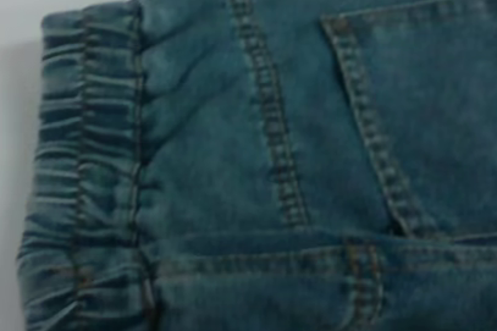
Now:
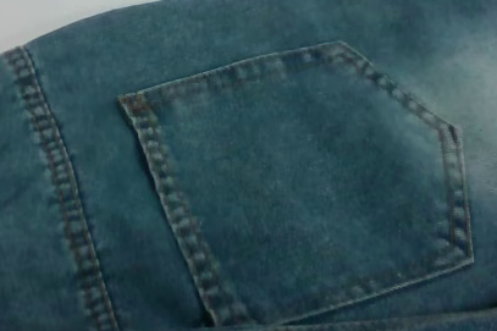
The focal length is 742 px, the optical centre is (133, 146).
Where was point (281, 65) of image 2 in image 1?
[483, 7]
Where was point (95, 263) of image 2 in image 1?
[289, 162]
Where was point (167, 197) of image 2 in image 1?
[362, 113]
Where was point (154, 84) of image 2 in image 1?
[355, 10]
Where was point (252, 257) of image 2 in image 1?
[441, 178]
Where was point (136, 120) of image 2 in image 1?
[336, 39]
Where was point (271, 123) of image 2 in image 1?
[469, 60]
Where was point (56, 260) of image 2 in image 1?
[255, 154]
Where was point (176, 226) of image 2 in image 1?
[368, 141]
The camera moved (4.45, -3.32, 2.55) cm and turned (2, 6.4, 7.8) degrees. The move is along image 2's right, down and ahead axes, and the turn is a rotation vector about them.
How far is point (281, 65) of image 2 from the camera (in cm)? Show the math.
Match in image 1: (483, 7)
Lens distortion: too large to triangulate
Depth by eye ≈ 33.2 cm
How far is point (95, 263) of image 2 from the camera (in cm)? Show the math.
Match in image 1: (289, 162)
Lens distortion: small
With the camera's turn undone = (289, 162) rotated by (-2, -6.4, -7.8) degrees = (207, 172)
Disparity in x = 207 − 95 = 112 px
Pixels from centre = 207 − 133 = 74 px
Depth = (focal length × move right − pixels from centre × move ahead) / disparity = (742 × 4.45 − 74 × 2.55) / 112 = (3301.9 − 188.7) / 112 = 3113.2 / 112 = 27.8 cm
